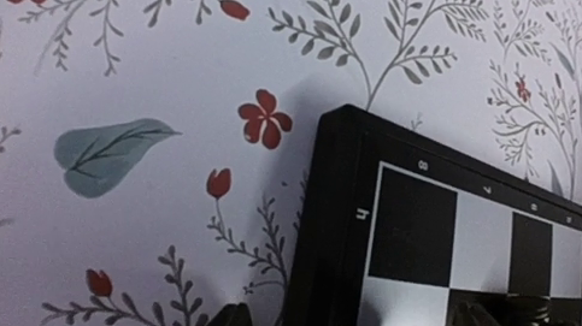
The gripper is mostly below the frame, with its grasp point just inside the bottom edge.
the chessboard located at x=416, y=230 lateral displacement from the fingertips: 19 millimeters right
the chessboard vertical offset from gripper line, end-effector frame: 5 millimeters up
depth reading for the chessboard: 119 millimeters
